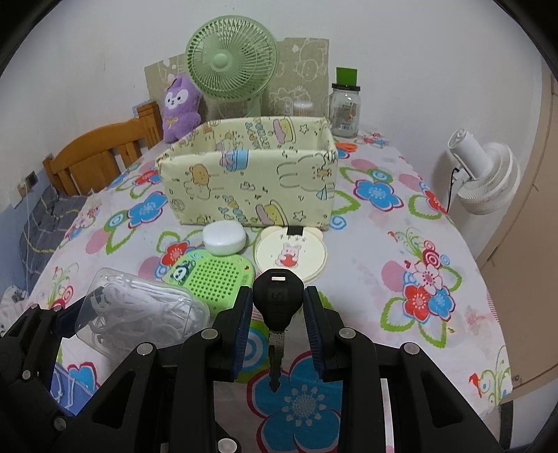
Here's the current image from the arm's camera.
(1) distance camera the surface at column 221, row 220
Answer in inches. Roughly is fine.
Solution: 10 inches
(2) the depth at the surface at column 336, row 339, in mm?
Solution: 75 millimeters
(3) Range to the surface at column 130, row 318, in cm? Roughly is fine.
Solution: 10 centimeters
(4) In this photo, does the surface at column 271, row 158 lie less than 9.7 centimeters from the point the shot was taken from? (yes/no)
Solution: no
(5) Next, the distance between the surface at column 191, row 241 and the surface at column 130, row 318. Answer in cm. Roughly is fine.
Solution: 16 centimeters
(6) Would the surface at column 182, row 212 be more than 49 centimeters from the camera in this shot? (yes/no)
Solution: no
